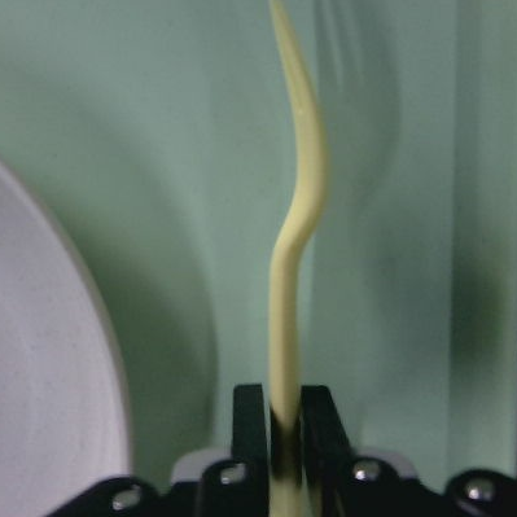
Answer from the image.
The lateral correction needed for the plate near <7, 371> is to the left.
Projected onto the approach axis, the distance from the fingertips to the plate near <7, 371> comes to 1 in.
